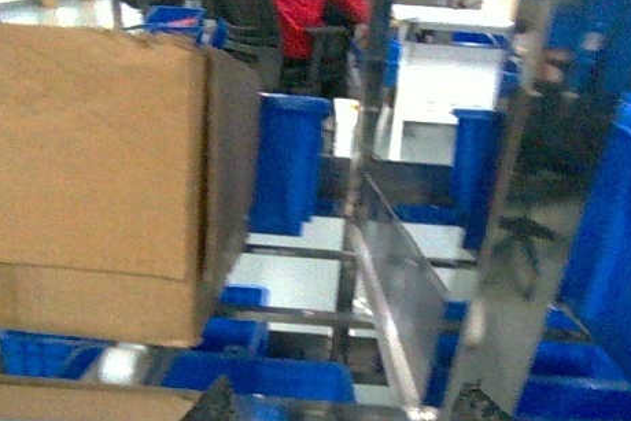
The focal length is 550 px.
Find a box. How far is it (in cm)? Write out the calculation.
Location: (25, 176)
Opposite edges: (29, 329), (55, 28)
Apparent size = sqrt((55 - 29)**2 + (329 - 28)**2) = 302 px
Real size ~ 18.7 cm
Depth = focal length * real size / apparent size = 550 * 18.7 / 302 = 34.1 cm
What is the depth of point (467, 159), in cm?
88.4
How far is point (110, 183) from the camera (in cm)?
32.4
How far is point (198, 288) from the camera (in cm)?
36.0
